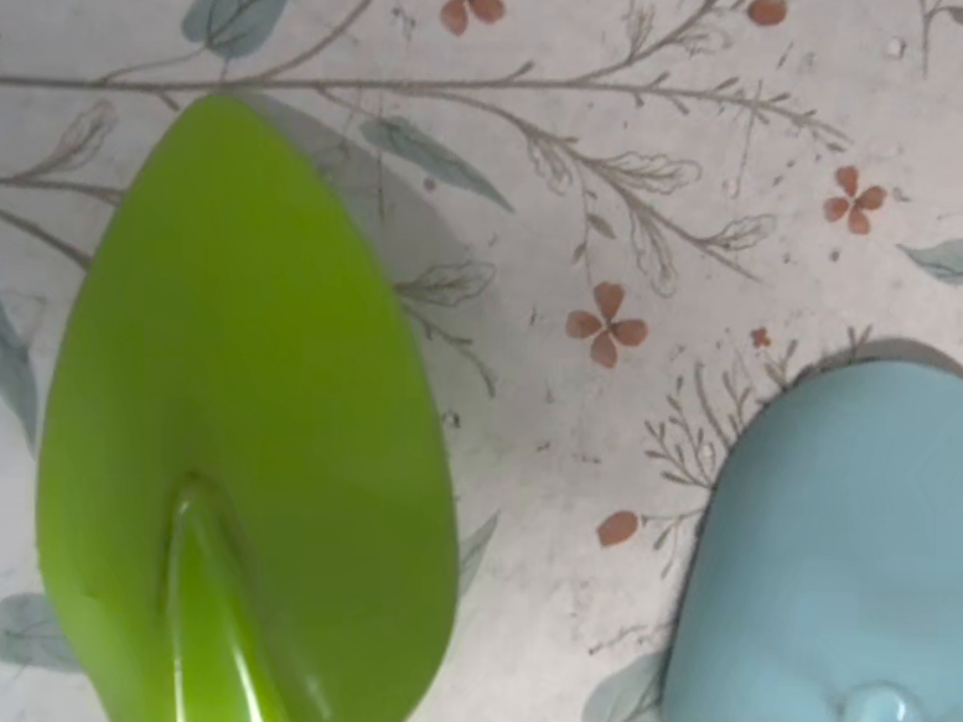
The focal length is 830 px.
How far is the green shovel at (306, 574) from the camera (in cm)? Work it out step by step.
Physical size ≈ 6.0 cm
Opposite edges: (42, 574), (455, 574)
Size in pixels = 455 - 42 = 413 px
Distance from the camera = focal length × physical size / size in pixels = 830 × 6.0 / 413 = 12.1 cm
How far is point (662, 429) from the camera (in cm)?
15.9
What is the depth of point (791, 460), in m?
0.154
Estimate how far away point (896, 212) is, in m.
0.166
